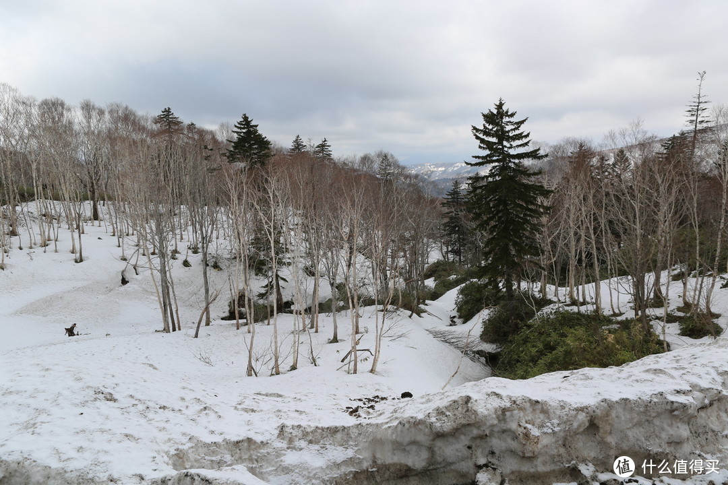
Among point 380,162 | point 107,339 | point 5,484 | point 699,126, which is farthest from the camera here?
point 380,162

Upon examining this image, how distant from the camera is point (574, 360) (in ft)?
41.1

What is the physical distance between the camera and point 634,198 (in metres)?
16.7

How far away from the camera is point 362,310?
24672 millimetres

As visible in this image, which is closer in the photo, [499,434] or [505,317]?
[499,434]

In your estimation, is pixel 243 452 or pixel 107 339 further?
pixel 107 339

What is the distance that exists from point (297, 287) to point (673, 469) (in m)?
11.3

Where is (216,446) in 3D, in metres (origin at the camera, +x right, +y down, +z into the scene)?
(-1.88, 2.60, 4.47)

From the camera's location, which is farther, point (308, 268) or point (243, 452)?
point (308, 268)

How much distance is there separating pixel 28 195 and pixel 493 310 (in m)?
44.0

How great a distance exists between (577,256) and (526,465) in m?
20.1

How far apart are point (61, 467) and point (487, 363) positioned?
57.8 feet

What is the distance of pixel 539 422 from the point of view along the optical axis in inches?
158

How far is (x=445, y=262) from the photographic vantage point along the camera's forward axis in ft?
129

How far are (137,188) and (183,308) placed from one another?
964cm

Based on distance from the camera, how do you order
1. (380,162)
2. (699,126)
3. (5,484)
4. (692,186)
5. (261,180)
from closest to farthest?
1. (5,484)
2. (692,186)
3. (261,180)
4. (699,126)
5. (380,162)

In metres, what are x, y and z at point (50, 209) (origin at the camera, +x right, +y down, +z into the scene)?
(-27.43, -2.86, 30.88)

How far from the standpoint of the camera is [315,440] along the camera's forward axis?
466cm

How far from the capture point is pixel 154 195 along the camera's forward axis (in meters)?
17.8

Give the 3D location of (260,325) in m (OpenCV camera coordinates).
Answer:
(-6.45, 5.15, 21.98)

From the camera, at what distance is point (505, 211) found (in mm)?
16594

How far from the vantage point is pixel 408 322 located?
848 inches

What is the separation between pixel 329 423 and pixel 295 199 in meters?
13.4
